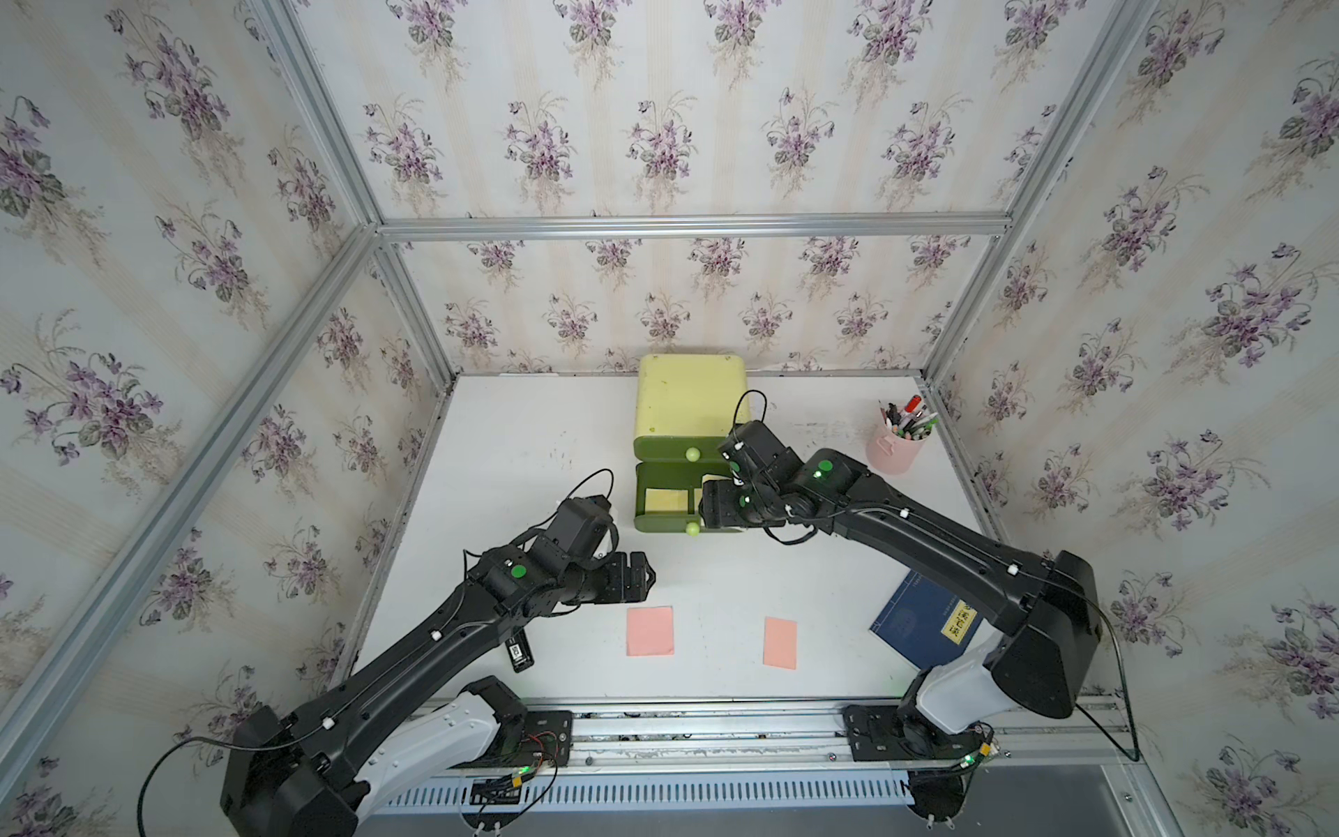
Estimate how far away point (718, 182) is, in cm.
93.0
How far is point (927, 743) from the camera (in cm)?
64.8
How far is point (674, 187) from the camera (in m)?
0.94
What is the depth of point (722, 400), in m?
0.89
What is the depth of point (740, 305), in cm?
114.1
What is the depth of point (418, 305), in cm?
108.4
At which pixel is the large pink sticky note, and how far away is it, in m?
(650, 632), 0.847 m
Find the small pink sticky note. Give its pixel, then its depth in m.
(779, 633), 0.854 m
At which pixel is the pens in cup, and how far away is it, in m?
(913, 420), 1.015 m
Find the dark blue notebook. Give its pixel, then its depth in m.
(912, 623), 0.847 m
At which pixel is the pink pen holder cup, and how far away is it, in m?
(887, 452), 0.998 m
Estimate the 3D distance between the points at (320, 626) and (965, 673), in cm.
93.5
